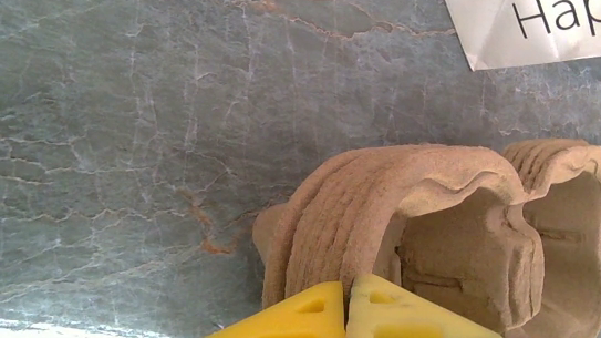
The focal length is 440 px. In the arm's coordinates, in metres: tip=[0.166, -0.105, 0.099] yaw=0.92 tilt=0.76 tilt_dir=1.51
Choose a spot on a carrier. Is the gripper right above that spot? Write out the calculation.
Carrier: at (376, 195)
Going straight down, the gripper lands at: (295, 269)
Gap right in the picture ≈ 0.017 m
Gap up in the picture ≈ 0.019 m
Picture right, in the arm's axes = (cos(yaw), sin(yaw)) = (cos(0.92), sin(0.92)) = (0.606, 0.796)
Picture up, in the arm's axes = (-sin(yaw), cos(yaw)) = (-0.796, 0.606)
Move = gap right × picture right + gap up × picture up = 0.017 × (0.606, 0.796) + 0.019 × (-0.796, 0.606) = (-0.005, 0.025) m
Target = tip + move = (0.166, -0.105) + (-0.005, 0.025) = (0.161, -0.080) m
Distance to move = √((-0.005)² + 0.025²) = 0.025 m
Lined up (within 0.02 m)? 0.025 ≥ 0.02, so no
